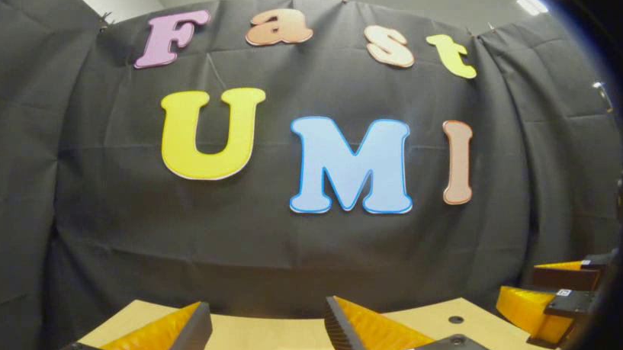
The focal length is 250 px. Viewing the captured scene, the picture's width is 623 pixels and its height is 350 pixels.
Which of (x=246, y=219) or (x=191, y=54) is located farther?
(x=191, y=54)

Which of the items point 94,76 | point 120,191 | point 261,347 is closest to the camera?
point 261,347

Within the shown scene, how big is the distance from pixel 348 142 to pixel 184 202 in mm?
554

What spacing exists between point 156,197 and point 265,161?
377 mm

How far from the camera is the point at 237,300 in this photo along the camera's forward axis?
2.043ft

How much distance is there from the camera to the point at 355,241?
2.273ft

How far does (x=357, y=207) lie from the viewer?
0.713m

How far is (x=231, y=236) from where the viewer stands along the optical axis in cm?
66.4

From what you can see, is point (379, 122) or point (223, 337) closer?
point (223, 337)

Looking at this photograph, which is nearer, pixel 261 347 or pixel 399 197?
pixel 261 347

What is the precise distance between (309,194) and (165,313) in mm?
619

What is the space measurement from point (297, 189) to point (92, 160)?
0.788 meters

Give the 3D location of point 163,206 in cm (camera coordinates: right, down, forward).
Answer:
(-45.9, 10.7, 65.4)

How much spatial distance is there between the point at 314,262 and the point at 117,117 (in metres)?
0.945

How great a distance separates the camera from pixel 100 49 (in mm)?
783

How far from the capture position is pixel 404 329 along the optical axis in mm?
95

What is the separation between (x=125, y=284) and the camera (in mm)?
573

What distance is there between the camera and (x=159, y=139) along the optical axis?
707 millimetres

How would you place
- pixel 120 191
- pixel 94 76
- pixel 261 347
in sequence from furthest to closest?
pixel 94 76 → pixel 120 191 → pixel 261 347

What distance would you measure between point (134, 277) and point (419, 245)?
0.964 meters

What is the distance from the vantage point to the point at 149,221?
637mm

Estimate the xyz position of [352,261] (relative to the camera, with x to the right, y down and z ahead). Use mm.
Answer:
(132, 290, 682)

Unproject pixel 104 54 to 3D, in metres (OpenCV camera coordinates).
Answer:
(-1.028, -0.777, 0.784)
